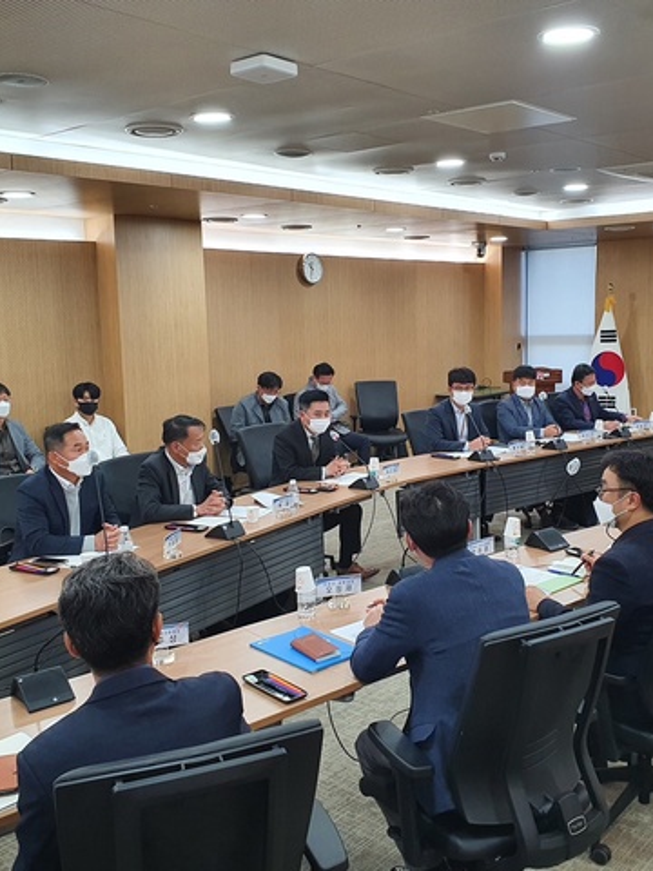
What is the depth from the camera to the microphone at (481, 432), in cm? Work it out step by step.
Edge pixels: (478, 405), (475, 458)
True span parallel to the image plane ≈ 36.2 cm
Span in the image = sqrt((478 - 475)^2 + (458 - 405)^2) = 53 px
Focal length ≈ 870 px
Depth = focal length * true span / span in the image = 870 * 36.2 / 53 = 594.2 cm
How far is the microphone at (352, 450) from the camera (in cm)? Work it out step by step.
Edge pixels: (330, 428), (378, 485)
True span parallel to the image plane ≈ 43.3 cm
Span in the image = sqrt((378 - 330)^2 + (485 - 428)^2) = 75 px
Depth = focal length * true span / span in the image = 870 * 43.3 / 75 = 502.3 cm
